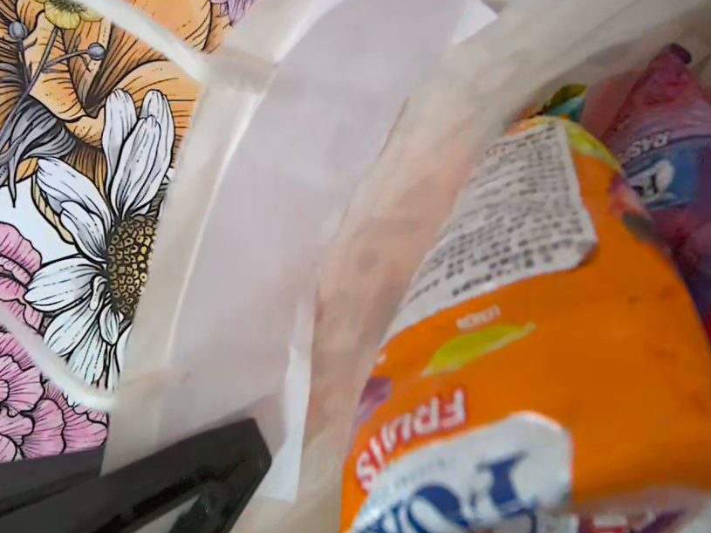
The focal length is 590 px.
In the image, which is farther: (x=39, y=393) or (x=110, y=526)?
(x=39, y=393)

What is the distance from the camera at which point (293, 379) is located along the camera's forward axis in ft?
0.496

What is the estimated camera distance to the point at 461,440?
2.83 inches

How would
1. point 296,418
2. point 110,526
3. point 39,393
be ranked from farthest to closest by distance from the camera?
point 39,393 → point 296,418 → point 110,526

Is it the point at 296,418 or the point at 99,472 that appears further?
the point at 296,418

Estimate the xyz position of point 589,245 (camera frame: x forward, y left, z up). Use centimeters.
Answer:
(8.9, -3.6, 0.3)

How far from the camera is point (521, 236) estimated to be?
0.308ft

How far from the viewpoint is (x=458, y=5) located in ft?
0.389

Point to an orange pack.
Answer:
(577, 359)

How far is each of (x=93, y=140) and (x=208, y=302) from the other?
502 mm

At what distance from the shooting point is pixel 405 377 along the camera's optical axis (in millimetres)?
84

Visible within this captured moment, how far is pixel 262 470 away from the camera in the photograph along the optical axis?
0.147 metres

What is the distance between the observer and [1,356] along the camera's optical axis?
1.777 feet

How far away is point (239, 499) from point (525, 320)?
0.092 metres

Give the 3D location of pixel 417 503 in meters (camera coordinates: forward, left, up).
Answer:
(0.073, -0.008, -0.026)

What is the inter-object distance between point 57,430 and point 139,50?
0.350m

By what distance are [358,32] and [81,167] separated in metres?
0.513

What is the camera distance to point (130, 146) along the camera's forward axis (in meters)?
0.582
